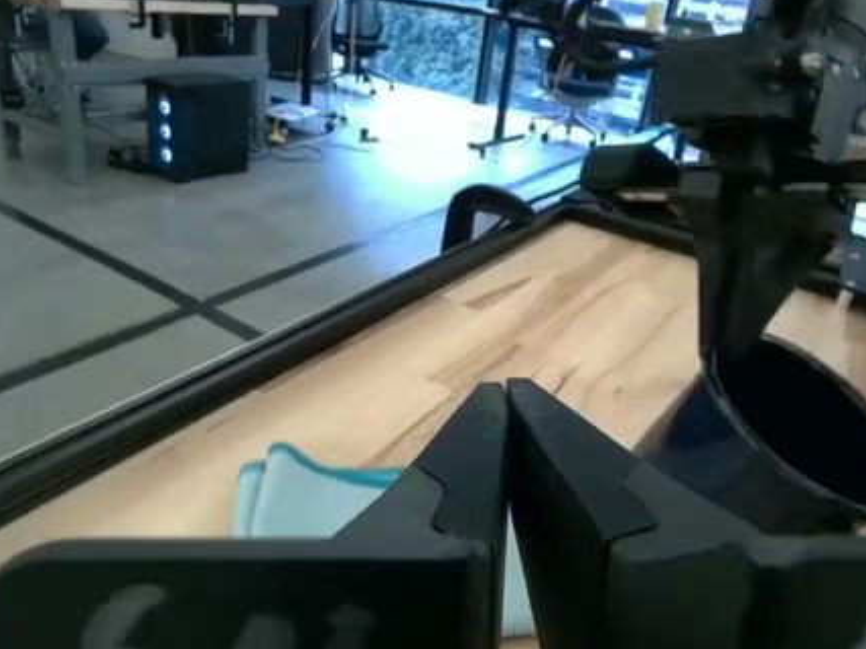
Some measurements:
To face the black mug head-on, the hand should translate 4.4 inches right and 3.3 inches down.
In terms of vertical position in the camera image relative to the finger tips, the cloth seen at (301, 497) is further down.
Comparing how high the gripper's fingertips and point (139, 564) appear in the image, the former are higher.
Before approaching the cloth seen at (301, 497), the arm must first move 3.1 inches left and 5.7 inches down.
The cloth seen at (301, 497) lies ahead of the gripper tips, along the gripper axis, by 6.6 inches.
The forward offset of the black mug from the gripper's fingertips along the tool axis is 5.1 inches.
